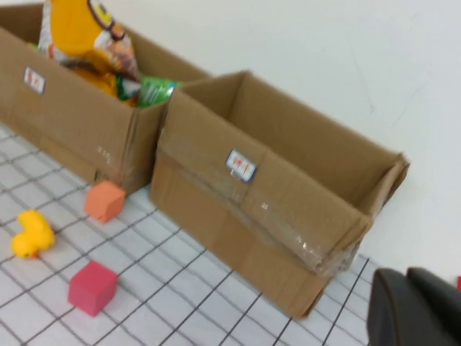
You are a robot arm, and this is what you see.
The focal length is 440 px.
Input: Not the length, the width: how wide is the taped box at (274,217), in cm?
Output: 27.9cm
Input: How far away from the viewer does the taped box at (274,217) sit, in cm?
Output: 49.7cm
